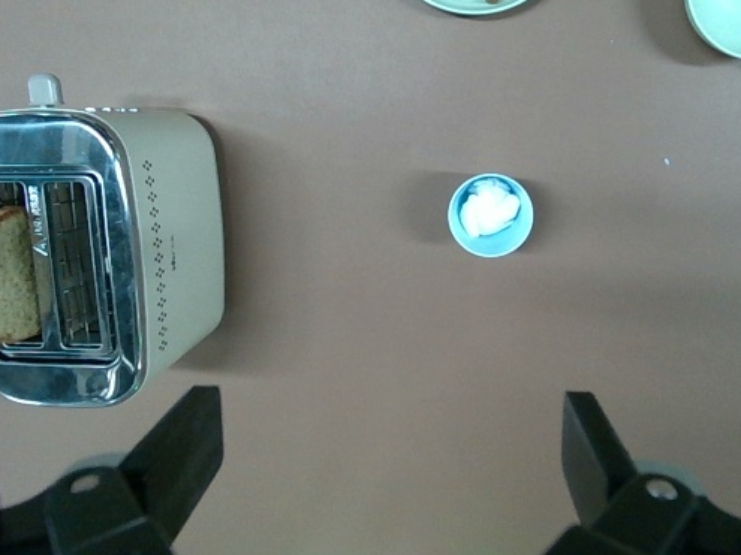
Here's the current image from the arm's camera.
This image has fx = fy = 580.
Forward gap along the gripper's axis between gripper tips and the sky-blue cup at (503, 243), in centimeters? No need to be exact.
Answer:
It's 39cm.
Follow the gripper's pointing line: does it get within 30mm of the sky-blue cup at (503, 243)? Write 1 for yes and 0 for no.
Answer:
0
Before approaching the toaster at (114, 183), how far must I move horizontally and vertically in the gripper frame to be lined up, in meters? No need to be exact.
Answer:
Move 0.24m to the left and 0.05m up.
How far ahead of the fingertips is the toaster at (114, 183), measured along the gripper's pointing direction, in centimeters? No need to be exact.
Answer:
That'd be 30cm.
